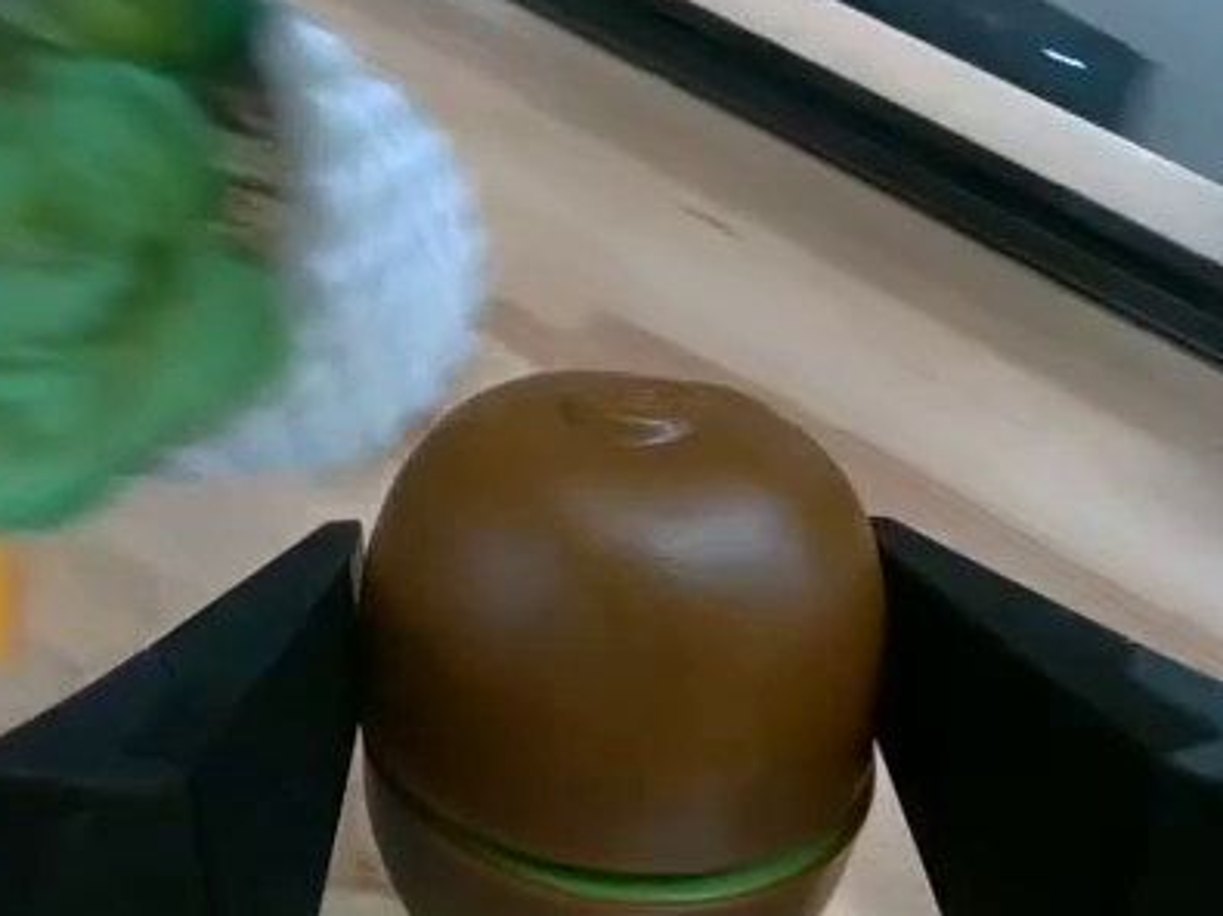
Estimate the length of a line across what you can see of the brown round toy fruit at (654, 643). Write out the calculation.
Real size ≈ 4.5 cm
Opposite edges: (369, 643), (880, 643)
Size in pixels = 880 - 369 = 511 px
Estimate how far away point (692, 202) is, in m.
0.31
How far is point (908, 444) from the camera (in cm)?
29.7
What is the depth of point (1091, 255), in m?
0.28
